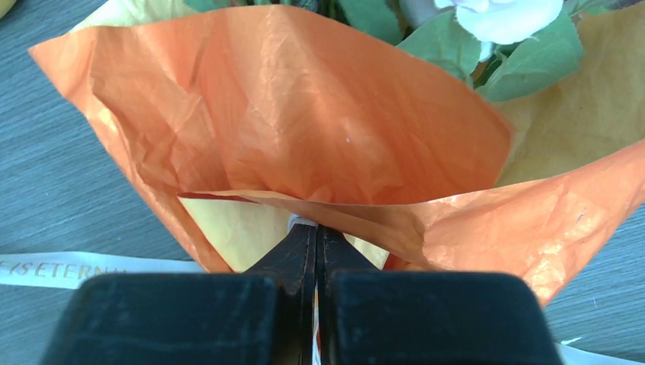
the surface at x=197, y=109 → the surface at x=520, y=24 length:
157 mm
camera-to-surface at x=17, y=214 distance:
222 mm
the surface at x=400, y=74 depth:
146 mm
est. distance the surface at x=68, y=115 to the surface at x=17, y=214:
82 mm
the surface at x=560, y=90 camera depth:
160 mm
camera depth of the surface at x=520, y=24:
153 mm
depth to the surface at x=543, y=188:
117 mm
